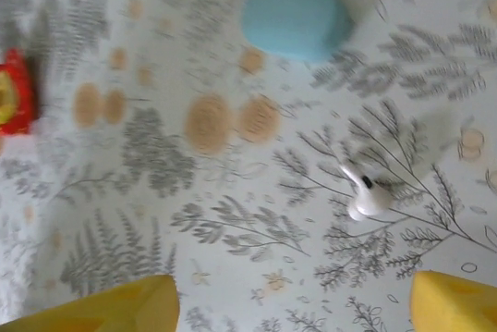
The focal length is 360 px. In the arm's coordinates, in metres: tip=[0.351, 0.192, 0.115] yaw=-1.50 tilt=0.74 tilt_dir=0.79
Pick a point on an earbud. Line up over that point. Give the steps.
Earbud: at (372, 201)
Going straight down, the gripper lands at: (397, 241)
Gap right in the picture ≈ -0.007 m
Gap up in the picture ≈ 0.021 m
Picture right, in the arm's axes = (cos(yaw), sin(yaw)) = (cos(-1.50), sin(-1.50)) = (0.071, -0.997)
Picture up, in the arm's axes = (-sin(yaw), cos(yaw)) = (0.997, 0.071)
Move = gap right × picture right + gap up × picture up = -0.007 × (0.071, -0.997) + 0.021 × (0.997, 0.071) = (0.020, 0.008) m
Target = tip + move = (0.351, 0.192) + (0.020, 0.008) = (0.371, 0.200) m
Length of the move = √(0.020² + 0.008²) = 0.022 m
Already lined up (within 0.02 m)? 0.022 ≥ 0.02, so no
